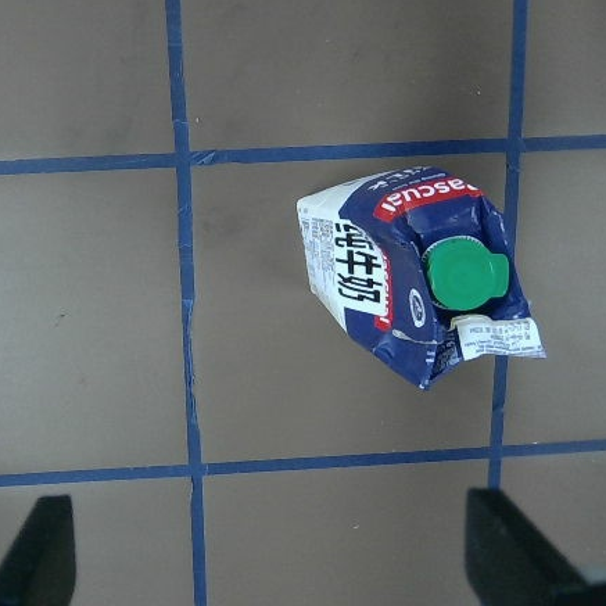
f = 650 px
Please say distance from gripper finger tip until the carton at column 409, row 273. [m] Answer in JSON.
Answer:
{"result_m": 0.162}
